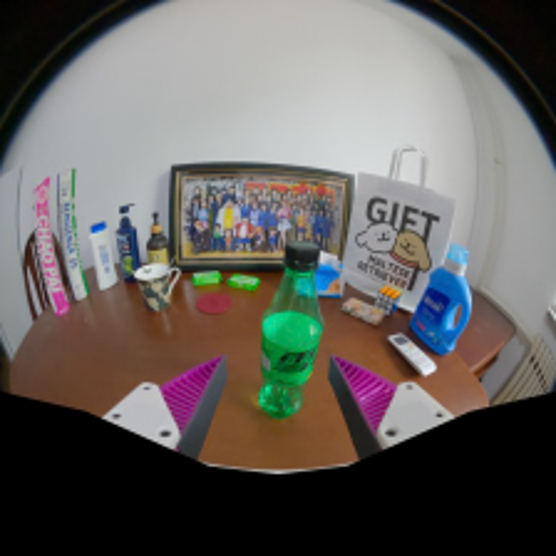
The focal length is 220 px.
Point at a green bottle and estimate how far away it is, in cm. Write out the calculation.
Pixel: (291, 326)
Opposite edges: (264, 330), (321, 332)
Size in the image = √((321 - 264)² + (332 - 330)²) = 57 px
Real size ≈ 5.6 cm
Depth = focal length · real size / size in the image = 220 · 5.6 / 57 = 21.6 cm
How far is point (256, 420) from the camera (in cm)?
26.1
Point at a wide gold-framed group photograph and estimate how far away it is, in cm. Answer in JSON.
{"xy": [222, 214], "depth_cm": 65.3}
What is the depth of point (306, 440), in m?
0.23
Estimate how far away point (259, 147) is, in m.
0.64
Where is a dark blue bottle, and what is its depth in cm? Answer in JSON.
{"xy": [125, 237], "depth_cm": 50.7}
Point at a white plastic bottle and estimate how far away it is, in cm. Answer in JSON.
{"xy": [100, 237], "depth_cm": 46.7}
